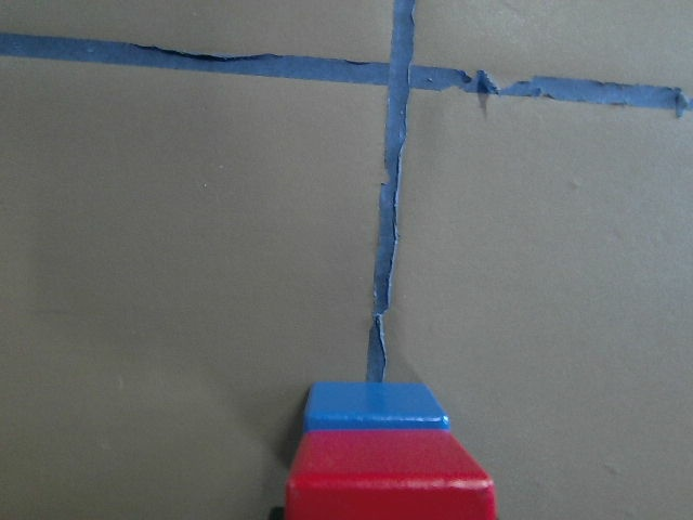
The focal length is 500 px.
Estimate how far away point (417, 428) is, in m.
0.167
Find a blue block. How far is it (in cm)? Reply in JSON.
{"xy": [338, 405], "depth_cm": 18.1}
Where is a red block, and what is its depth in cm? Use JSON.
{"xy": [371, 473], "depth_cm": 13.0}
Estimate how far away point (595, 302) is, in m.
0.220
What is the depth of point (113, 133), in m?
0.215
